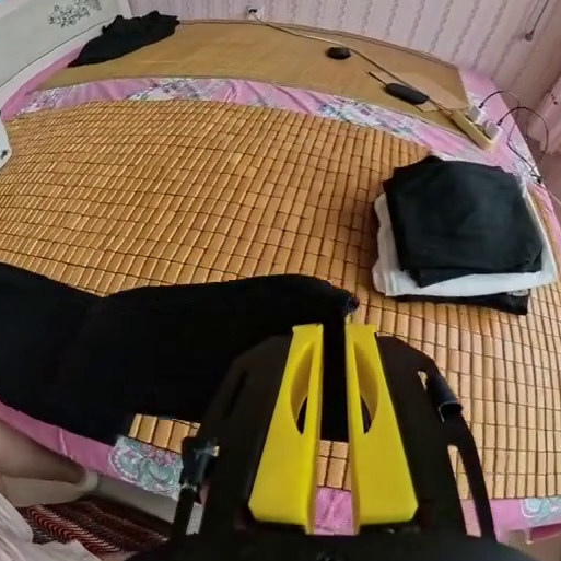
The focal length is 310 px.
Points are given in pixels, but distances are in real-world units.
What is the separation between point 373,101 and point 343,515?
91.7 centimetres

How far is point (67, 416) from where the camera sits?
32.6 centimetres

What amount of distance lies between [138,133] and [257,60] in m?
0.49

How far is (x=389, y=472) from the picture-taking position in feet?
0.19

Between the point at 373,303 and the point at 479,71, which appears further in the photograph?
the point at 479,71

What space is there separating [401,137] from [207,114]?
0.46 metres

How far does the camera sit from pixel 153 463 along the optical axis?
311 millimetres

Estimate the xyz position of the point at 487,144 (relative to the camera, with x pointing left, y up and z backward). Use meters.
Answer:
(-0.531, 0.390, -0.669)

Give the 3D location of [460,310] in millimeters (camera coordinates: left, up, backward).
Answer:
(-276, -39, -416)

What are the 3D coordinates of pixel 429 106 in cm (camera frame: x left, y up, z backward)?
(-41.0, 53.2, -76.9)

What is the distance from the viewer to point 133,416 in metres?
0.33

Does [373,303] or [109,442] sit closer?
[109,442]

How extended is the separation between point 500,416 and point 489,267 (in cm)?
21.5

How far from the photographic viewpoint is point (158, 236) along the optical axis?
18.80 inches

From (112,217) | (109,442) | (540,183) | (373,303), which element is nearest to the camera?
(109,442)

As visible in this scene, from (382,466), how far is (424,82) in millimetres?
1186

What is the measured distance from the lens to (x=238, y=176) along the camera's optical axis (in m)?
0.55

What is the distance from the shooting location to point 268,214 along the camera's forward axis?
0.50 meters

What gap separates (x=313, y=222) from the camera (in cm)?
49.8

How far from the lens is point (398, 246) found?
399mm

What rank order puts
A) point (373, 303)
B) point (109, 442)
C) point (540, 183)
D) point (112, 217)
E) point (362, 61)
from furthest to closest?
point (362, 61) > point (540, 183) > point (112, 217) > point (373, 303) > point (109, 442)

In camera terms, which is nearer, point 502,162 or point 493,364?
point 493,364

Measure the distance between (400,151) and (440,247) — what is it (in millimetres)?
347
